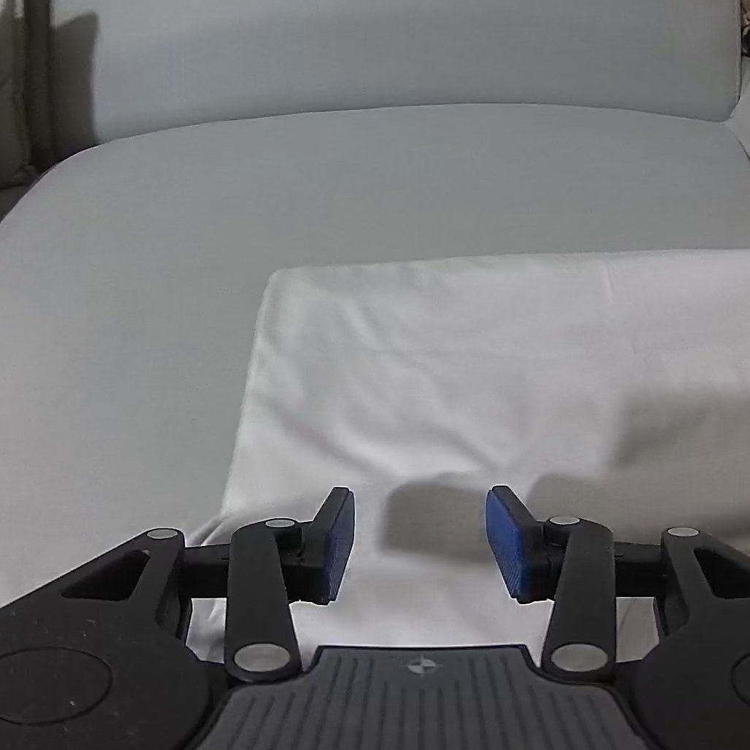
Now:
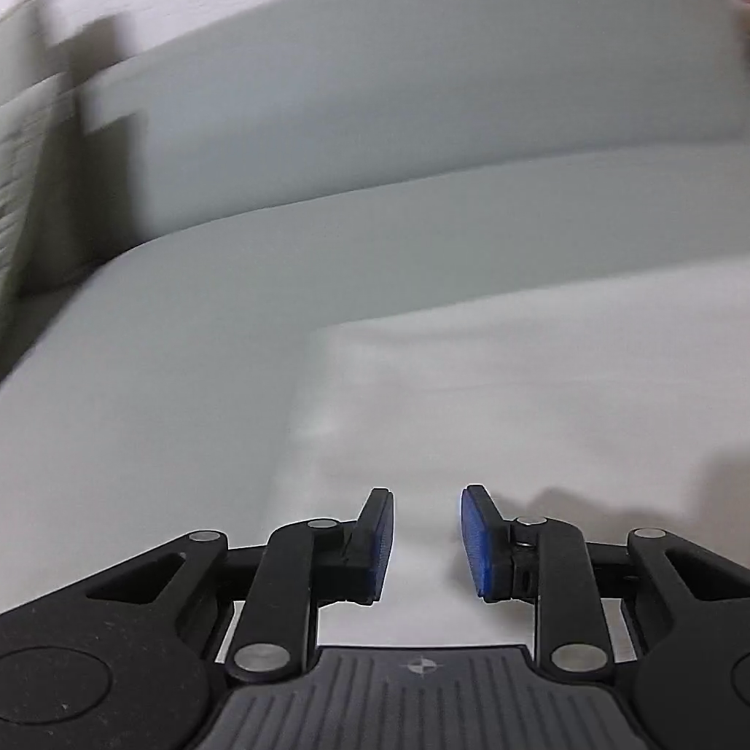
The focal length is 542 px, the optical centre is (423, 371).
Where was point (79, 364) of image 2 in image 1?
[21, 281]
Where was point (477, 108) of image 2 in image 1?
[457, 46]
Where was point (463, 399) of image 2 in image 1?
[421, 361]
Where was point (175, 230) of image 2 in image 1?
[126, 136]
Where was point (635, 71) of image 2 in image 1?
[625, 35]
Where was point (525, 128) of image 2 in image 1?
[503, 73]
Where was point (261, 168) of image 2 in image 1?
[223, 80]
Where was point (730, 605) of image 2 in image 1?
on the gripper
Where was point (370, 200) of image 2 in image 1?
[334, 126]
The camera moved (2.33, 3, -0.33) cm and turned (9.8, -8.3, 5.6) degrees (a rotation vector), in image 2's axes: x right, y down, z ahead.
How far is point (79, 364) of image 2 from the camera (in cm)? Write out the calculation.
In image 1: (21, 281)
Lens distortion: too large to triangulate
Estimated depth ≈ 45.7 cm
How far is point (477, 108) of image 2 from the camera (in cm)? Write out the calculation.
In image 1: (457, 46)
Lens distortion: too large to triangulate
Estimated depth ≈ 56.2 cm
